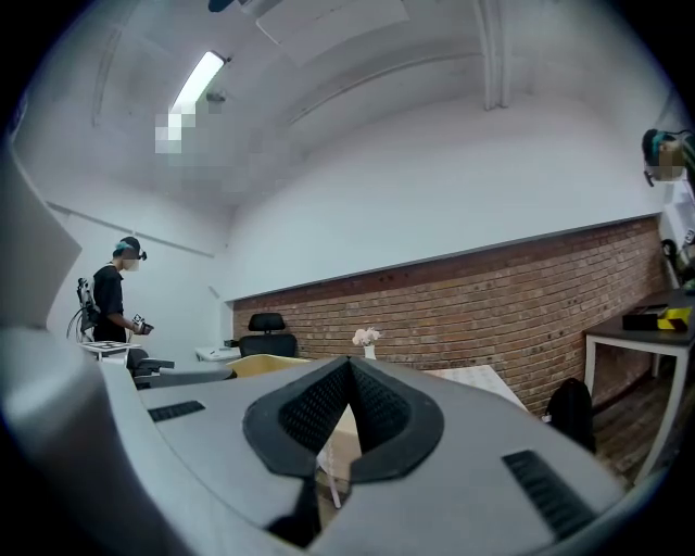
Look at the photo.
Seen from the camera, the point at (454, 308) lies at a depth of 980 mm.
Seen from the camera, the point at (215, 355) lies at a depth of 1418 mm.
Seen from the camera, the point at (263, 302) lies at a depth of 1939 mm.
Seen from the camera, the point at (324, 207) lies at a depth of 1511 mm.
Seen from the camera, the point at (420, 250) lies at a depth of 1028 mm.
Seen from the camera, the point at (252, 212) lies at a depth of 2268 mm.
